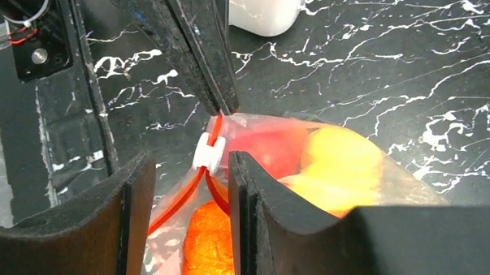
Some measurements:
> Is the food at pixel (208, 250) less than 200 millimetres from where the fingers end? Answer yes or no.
yes
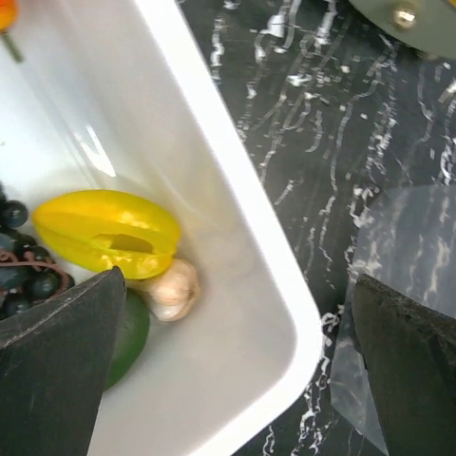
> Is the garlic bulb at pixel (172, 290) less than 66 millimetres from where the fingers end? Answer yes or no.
no
